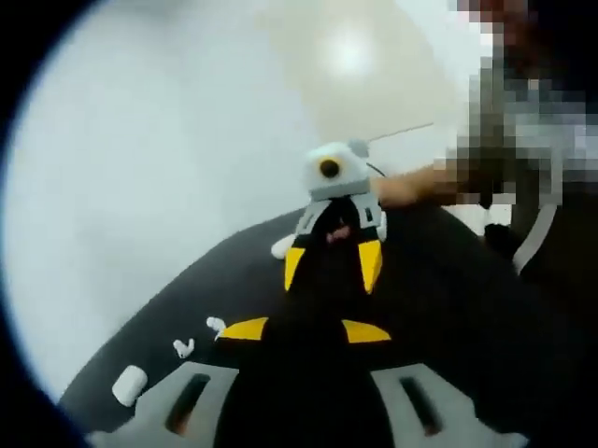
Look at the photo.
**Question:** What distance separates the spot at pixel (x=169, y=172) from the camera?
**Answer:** 22.0 inches

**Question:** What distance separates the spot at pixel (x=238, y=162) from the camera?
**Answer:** 27.6 inches

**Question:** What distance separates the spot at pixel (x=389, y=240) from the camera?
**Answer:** 9.8 inches

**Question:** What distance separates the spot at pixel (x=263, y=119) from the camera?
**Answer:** 24.8 inches

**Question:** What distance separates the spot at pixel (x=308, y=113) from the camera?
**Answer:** 23.7 inches

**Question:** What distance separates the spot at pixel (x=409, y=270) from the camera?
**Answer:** 6.9 inches

